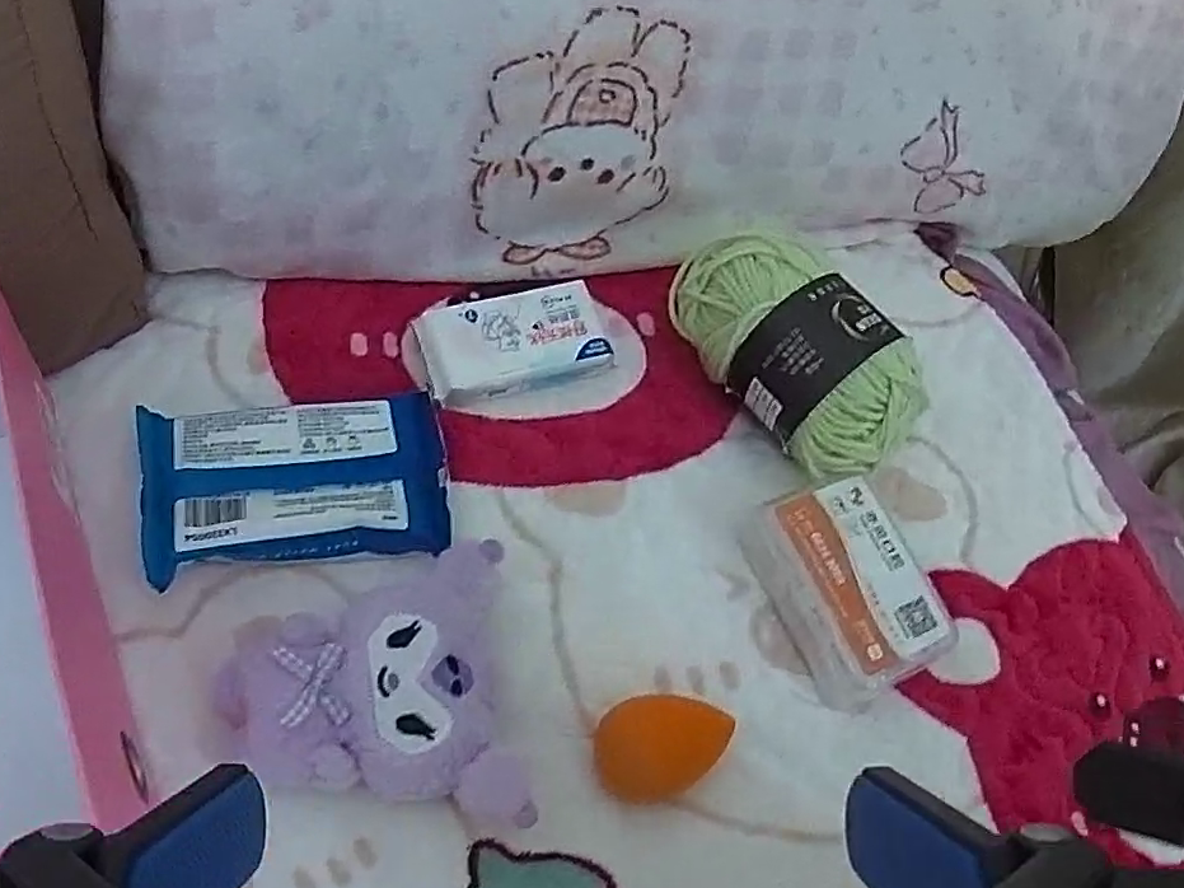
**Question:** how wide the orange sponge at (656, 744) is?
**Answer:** Maybe 52 mm.

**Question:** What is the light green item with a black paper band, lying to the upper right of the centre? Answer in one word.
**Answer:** Yarn

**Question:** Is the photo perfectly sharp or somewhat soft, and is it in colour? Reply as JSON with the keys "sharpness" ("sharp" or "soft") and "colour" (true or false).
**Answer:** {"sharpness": "soft", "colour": true}

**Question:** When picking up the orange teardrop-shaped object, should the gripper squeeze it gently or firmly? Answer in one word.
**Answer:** Gently

